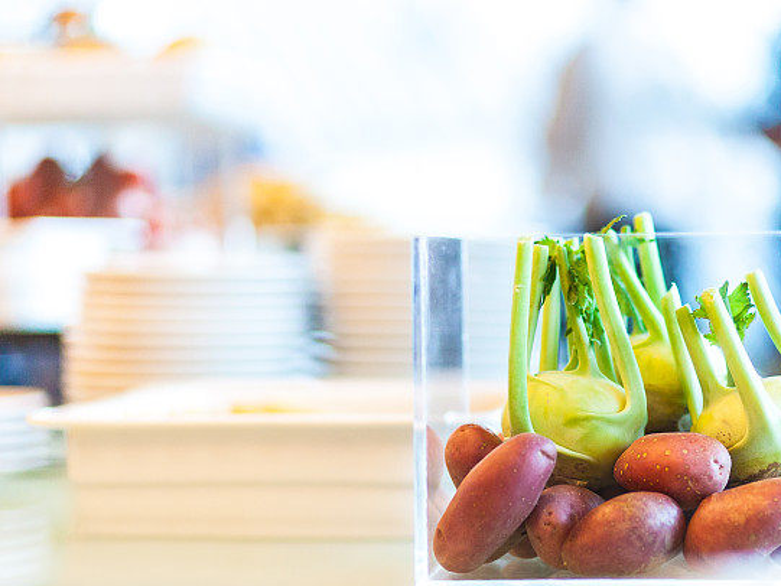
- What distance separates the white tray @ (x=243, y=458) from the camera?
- 52.8in
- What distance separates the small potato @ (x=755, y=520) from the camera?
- 43.1in
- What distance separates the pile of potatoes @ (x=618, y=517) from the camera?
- 43.3in
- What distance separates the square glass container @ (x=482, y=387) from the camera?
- 50.2in
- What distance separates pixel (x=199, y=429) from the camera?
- 52.7in
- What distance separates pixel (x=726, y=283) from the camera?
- 47.5in
